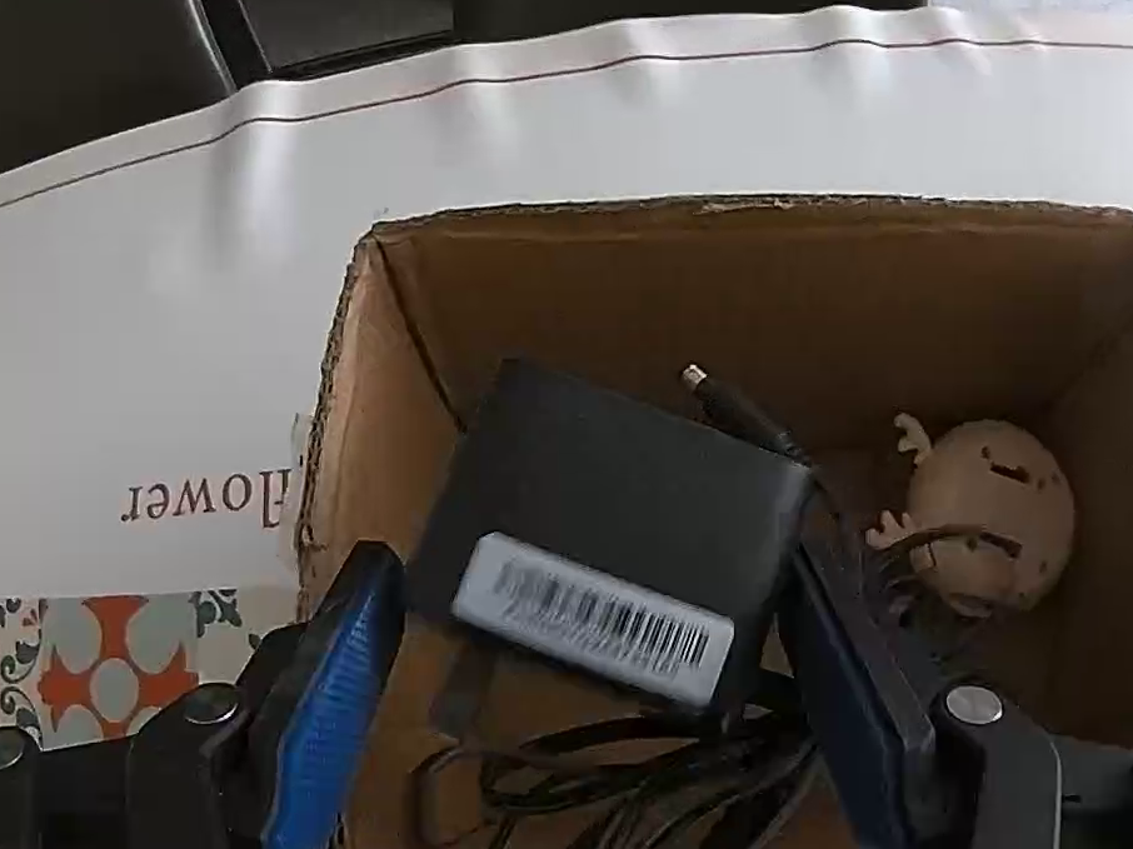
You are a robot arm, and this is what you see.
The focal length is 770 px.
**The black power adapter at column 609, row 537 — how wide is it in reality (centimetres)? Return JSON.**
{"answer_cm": 4.9}

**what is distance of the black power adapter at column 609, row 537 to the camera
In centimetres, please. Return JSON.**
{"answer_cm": 10.2}

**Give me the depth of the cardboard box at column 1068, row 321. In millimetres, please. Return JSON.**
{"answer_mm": 204}

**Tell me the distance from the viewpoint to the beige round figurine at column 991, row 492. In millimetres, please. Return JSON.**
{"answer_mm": 237}

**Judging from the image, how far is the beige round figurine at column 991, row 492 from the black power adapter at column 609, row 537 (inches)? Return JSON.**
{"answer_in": 7.6}

